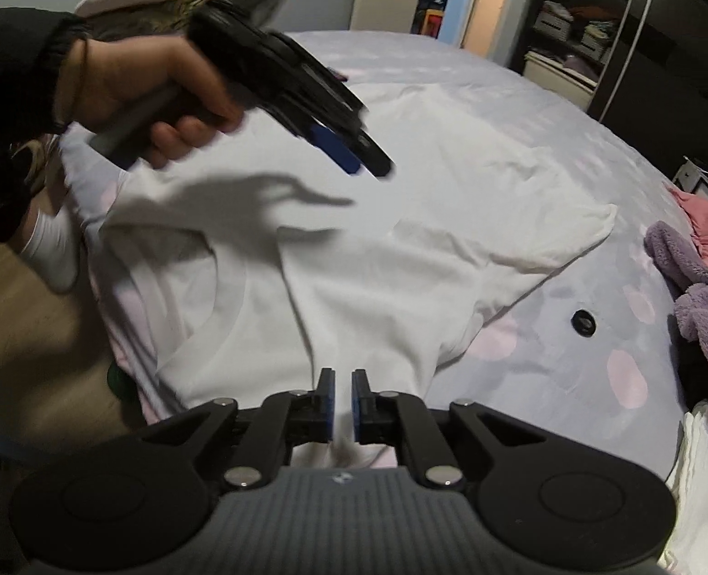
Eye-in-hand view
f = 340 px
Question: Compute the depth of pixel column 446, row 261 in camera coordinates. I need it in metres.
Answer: 0.303 meters

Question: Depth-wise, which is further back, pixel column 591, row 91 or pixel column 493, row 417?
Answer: Pixel column 591, row 91

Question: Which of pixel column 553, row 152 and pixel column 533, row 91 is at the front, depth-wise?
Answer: Pixel column 553, row 152

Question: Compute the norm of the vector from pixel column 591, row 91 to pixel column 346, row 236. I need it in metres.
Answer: 2.576 meters

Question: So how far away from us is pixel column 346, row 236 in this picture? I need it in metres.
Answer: 0.298 meters

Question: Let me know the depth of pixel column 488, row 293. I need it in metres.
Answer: 0.287 meters

